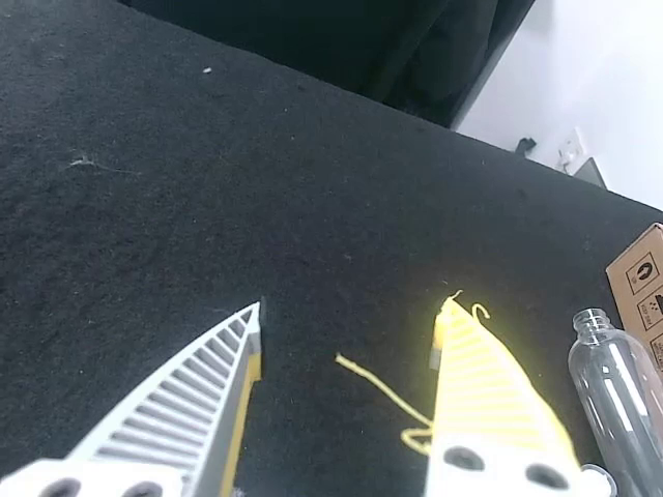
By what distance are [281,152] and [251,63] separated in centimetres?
14.3

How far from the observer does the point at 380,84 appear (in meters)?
0.77

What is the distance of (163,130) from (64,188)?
92 millimetres

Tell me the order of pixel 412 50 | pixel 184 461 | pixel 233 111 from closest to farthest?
pixel 184 461
pixel 233 111
pixel 412 50

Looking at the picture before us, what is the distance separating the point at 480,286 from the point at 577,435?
10.5 cm

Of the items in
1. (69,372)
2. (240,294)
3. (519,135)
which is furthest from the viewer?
(519,135)

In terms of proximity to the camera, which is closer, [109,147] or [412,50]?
[109,147]

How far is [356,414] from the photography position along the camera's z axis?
23.1 centimetres

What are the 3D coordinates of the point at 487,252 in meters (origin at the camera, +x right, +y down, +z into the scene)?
(0.127, 0.008, 0.357)

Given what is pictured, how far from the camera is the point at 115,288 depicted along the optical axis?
0.25m

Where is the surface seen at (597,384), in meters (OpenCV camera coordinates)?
(0.153, 0.078, 0.260)

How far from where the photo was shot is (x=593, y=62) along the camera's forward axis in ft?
5.57

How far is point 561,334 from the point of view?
1.041ft

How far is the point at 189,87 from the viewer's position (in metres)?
0.41

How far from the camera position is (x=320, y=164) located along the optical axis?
1.242 ft

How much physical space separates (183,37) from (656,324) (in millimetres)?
465

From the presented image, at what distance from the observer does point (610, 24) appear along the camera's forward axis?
1.60m

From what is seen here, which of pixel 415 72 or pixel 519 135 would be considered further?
pixel 519 135

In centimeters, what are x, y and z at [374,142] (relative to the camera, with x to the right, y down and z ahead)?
(5.0, -9.0, 42.6)

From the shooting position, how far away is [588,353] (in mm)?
276

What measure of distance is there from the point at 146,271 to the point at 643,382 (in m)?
0.27

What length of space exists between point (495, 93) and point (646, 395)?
6.200ft
